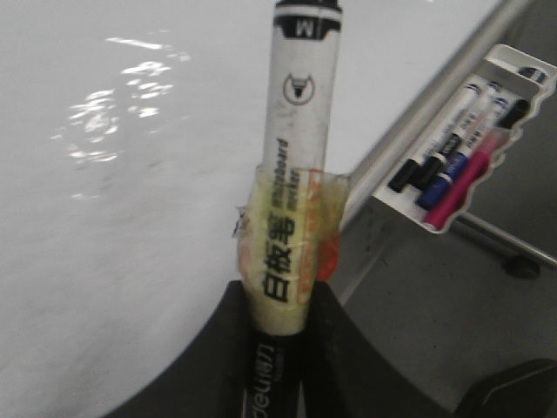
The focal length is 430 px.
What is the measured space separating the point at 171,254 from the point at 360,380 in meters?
0.140

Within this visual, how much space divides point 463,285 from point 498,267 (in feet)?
0.333

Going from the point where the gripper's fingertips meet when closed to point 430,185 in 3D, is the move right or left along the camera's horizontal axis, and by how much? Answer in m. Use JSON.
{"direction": "right", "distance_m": 0.142}

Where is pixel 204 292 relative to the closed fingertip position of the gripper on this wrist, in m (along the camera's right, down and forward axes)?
(-0.033, 0.012, 0.075)

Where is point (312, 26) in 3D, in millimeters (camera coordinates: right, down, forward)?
(6, -32, 85)

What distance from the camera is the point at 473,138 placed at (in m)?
0.422

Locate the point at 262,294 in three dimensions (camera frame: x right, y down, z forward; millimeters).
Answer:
(-4, 23, 97)

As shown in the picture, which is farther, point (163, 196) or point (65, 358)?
point (163, 196)

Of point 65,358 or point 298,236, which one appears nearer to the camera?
point 298,236

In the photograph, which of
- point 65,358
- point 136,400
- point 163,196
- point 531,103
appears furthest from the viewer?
point 531,103

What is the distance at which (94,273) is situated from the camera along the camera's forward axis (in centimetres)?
19.0

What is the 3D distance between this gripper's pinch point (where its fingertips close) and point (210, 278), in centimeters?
8.3

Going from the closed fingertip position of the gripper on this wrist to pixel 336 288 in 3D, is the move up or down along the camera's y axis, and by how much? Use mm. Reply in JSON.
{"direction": "down", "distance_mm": 61}

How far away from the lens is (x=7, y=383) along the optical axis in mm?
169

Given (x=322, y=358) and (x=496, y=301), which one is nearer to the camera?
(x=322, y=358)

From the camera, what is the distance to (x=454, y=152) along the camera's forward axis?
0.415 meters

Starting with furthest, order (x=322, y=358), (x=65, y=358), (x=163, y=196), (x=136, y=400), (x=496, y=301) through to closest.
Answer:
(x=496, y=301)
(x=163, y=196)
(x=65, y=358)
(x=322, y=358)
(x=136, y=400)

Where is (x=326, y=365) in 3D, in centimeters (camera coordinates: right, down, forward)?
(0.9, 3.2, 7.9)

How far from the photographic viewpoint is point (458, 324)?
1.049 meters

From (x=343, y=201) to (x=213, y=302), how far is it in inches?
4.19

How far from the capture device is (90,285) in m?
0.188

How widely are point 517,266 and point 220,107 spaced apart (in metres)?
1.073

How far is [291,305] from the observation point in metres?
0.097

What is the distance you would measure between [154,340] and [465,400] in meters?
0.983

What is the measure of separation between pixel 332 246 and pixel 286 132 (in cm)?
3.3

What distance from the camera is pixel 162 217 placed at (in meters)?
0.205

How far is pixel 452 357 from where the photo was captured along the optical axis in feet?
3.331
